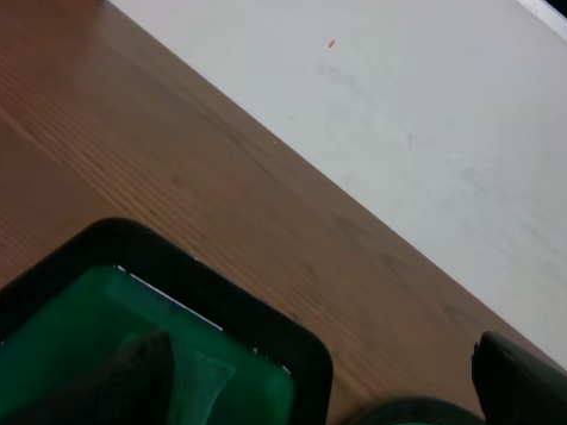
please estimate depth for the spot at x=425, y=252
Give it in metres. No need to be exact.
0.61

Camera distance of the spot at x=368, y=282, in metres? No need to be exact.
0.46

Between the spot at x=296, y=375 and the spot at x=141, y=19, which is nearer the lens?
spot at x=296, y=375

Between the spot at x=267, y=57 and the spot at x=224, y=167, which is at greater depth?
spot at x=267, y=57

